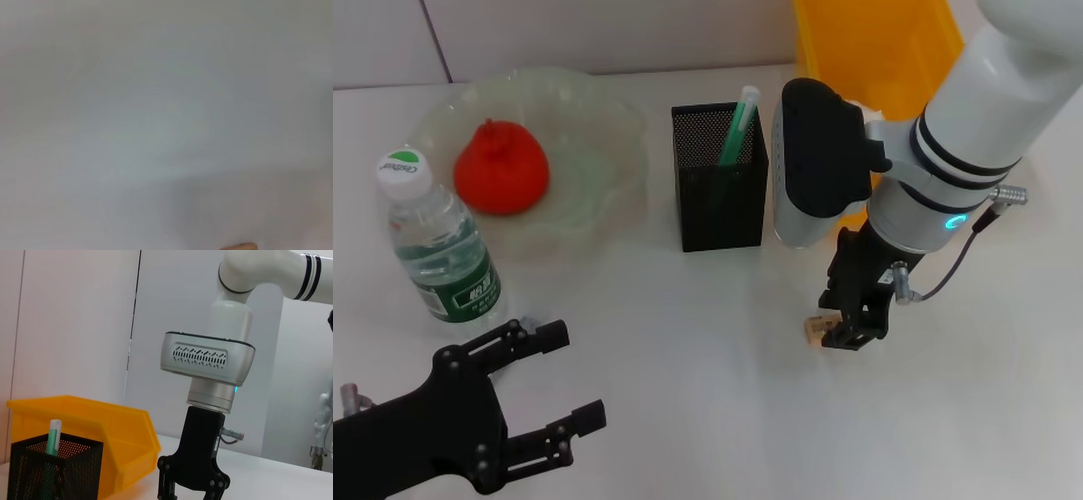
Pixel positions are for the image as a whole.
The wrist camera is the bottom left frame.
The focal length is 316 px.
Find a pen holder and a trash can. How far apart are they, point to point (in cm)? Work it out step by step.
Pen holder: at (54, 472), depth: about 31.7 cm
Trash can: at (104, 437), depth: about 42.9 cm
Offset in the image plane: about 3.1 cm
Depth offset = 42.9 - 31.7 = 11.2 cm
Straight-line distance = sqrt(offset in the image plane^2 + depth offset^2) = sqrt(3.1^2 + 11.2^2) = 11.6 cm
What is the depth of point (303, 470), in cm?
73.3
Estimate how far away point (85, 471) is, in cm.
34.5
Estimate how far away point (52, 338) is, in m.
0.63
